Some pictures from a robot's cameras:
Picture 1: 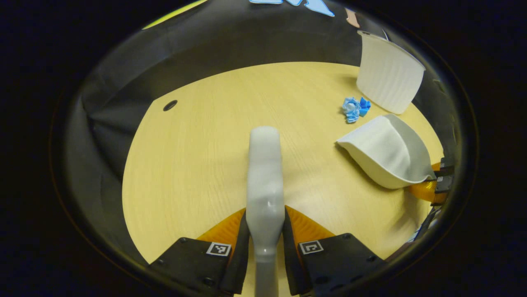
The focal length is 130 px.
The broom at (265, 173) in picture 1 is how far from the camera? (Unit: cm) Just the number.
13.0
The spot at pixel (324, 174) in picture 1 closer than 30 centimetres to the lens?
yes
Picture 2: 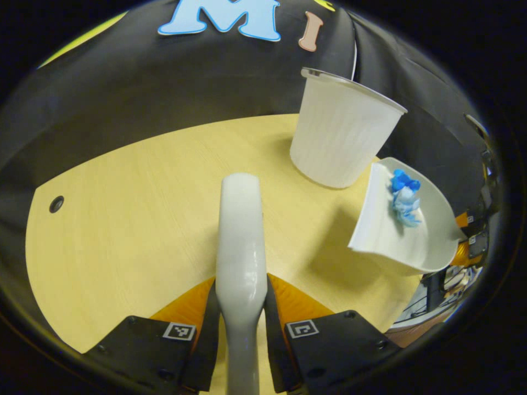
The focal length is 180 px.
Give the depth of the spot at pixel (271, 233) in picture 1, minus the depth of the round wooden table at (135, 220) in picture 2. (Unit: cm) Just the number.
-13.2
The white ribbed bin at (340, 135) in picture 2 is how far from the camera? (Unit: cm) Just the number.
27.4
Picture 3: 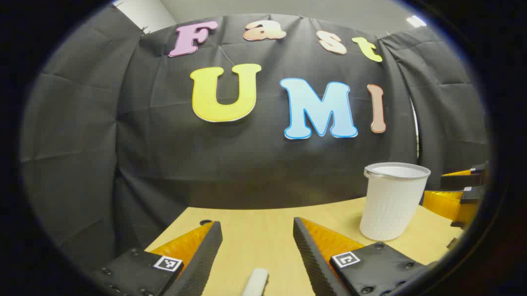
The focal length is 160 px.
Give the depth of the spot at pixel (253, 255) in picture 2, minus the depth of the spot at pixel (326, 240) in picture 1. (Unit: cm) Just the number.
6.0
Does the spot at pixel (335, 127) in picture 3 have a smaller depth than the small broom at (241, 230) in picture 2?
no
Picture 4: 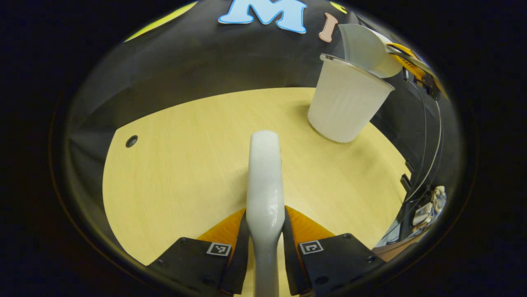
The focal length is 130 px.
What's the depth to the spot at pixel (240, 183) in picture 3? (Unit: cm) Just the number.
74.8
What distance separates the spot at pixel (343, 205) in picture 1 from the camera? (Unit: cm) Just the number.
15.3
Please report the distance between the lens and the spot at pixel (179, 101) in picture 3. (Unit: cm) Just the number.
75.7
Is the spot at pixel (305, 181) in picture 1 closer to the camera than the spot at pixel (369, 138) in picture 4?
yes
